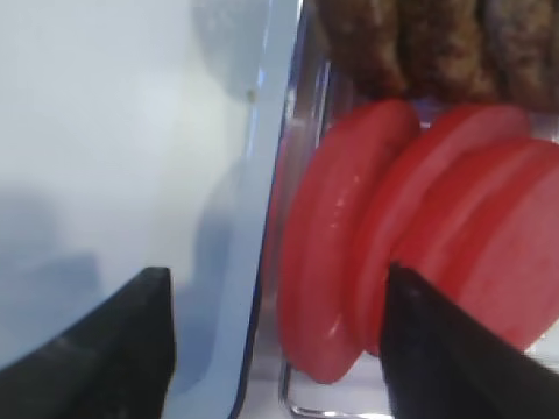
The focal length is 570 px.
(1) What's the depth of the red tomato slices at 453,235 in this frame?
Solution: 149 mm
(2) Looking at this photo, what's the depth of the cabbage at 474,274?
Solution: not in view
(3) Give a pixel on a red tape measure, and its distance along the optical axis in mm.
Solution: no red tape measure in this image
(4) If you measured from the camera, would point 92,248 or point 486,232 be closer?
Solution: point 486,232
